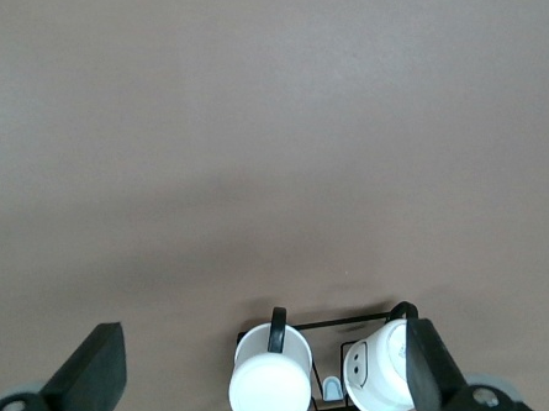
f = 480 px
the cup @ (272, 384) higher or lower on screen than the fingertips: lower
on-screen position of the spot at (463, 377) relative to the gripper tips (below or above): below
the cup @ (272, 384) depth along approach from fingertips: 31.0 cm
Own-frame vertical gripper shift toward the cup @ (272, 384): down
